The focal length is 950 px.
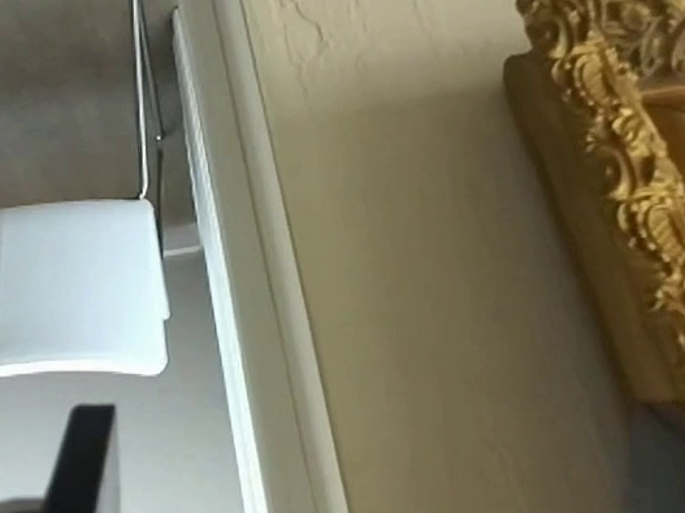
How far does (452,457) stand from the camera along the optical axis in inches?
12.22

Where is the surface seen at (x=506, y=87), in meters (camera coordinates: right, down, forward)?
(0.061, -0.064, 0.384)

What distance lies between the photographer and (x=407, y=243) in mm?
354

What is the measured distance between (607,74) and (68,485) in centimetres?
25.5

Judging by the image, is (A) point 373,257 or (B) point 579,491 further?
(A) point 373,257

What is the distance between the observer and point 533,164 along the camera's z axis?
14.73 inches

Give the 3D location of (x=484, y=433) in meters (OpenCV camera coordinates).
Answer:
(0.045, 0.057, 0.315)

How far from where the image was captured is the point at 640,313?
29.0 centimetres

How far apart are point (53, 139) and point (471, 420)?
189.6cm

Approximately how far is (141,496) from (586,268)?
1.706 meters

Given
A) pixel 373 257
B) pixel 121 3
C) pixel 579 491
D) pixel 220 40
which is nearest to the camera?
pixel 579 491

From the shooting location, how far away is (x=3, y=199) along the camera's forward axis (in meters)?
2.211

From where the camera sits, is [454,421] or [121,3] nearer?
[454,421]

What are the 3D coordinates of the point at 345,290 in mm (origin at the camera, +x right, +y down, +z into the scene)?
(0, 12, 342)

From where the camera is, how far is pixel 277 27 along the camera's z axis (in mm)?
405

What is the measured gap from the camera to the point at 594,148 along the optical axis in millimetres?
310

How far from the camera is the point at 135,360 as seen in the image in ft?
4.185

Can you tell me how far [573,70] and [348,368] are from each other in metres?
0.121

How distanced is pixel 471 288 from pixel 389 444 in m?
0.066

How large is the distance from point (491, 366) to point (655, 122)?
0.103 metres

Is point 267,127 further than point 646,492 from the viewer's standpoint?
Yes

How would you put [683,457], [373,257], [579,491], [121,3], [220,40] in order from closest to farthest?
1. [683,457]
2. [579,491]
3. [373,257]
4. [220,40]
5. [121,3]

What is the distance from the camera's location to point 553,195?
0.359 m
